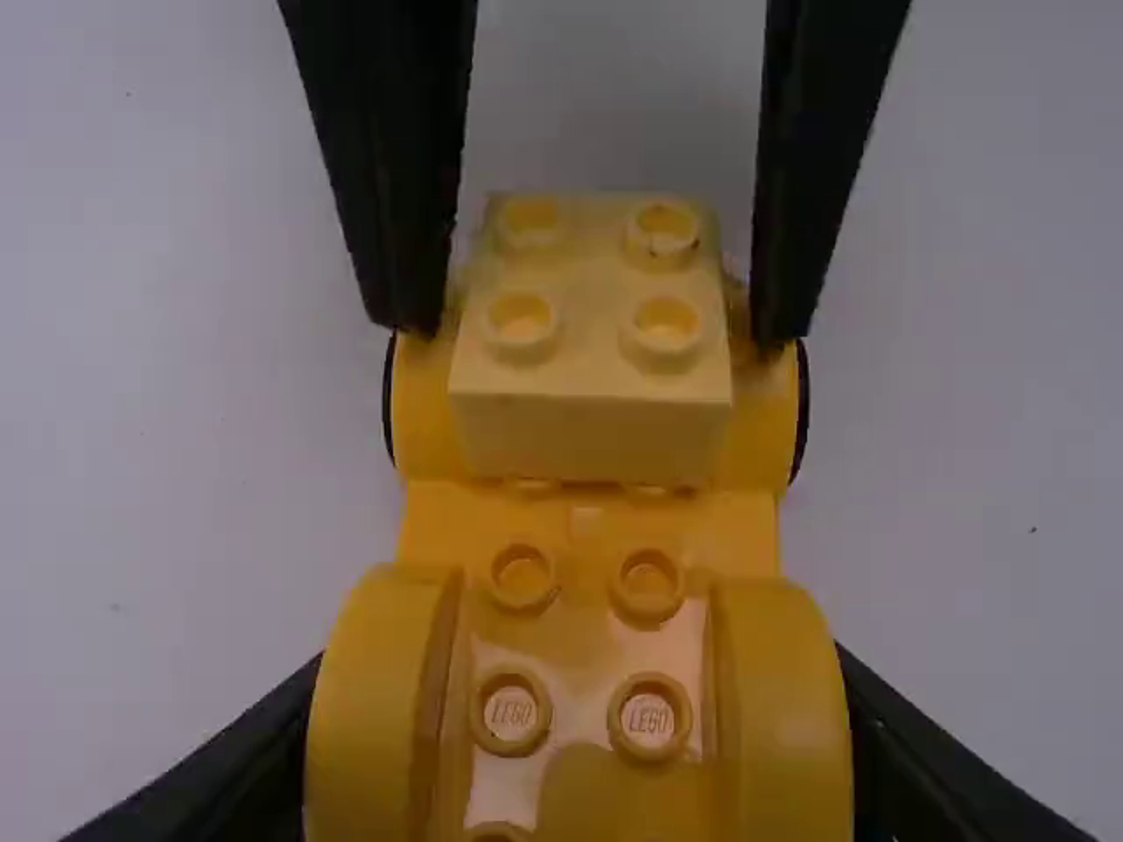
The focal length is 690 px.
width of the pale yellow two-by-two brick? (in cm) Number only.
3.4
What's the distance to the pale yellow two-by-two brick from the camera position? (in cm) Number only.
8.5
